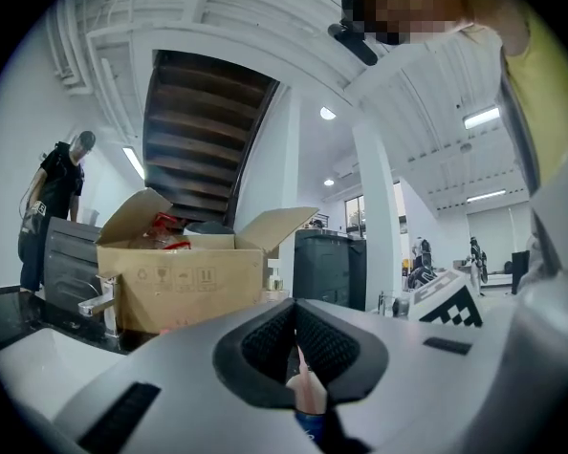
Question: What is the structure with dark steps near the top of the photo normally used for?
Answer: Walking between floors

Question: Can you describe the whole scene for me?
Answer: This is a wide fisheye view of a bright indoor space with white walls, white pillars and ceiling lights, seen from just behind a dark gripper. An open cardboard box sits on the left beneath the underside of a dark staircase, and a person dressed in black stands at the far left. Part of another person in yellow shows at the upper right, with dark bins and various equipment in the background.

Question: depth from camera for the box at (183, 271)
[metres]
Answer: 0.33 m

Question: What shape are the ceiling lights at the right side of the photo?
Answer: They are long, thin rectangular strips.

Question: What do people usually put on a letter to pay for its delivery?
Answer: A postage stamp

